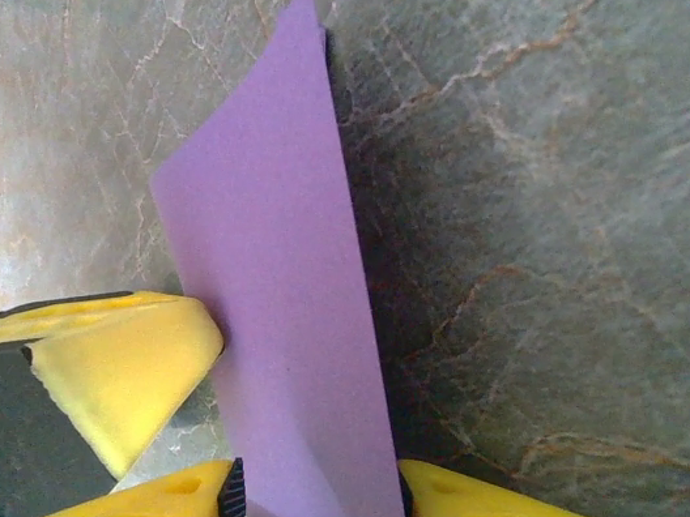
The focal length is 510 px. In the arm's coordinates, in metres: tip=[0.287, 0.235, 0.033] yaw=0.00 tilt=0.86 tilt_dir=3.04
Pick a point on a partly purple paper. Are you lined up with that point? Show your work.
Partly purple paper: pixel (252, 197)
Where the gripper would land if it went straight down: (379, 445)
Gap right in the picture ~ -0.030 m
Gap up in the picture ~ 0.047 m
Picture right, in the arm's axes = (cos(yaw), sin(yaw)) = (cos(0.00), sin(0.00)) = (1.000, 0.000)
Picture up, in the arm's axes = (-sin(yaw), cos(yaw)) = (0.000, 1.000)
Move = gap right * picture right + gap up * picture up = -0.030 * (1.000, 0.000) + 0.047 * (0.000, 1.000) = (-0.030, 0.047) m
Target = tip + move = (0.287, 0.235) + (-0.030, 0.047) = (0.257, 0.282) m
Length of the move = sqrt((-0.030)**2 + 0.047**2) = 0.056 m
Lined up (within 0.02 m)? 0.056 >= 0.02, so no
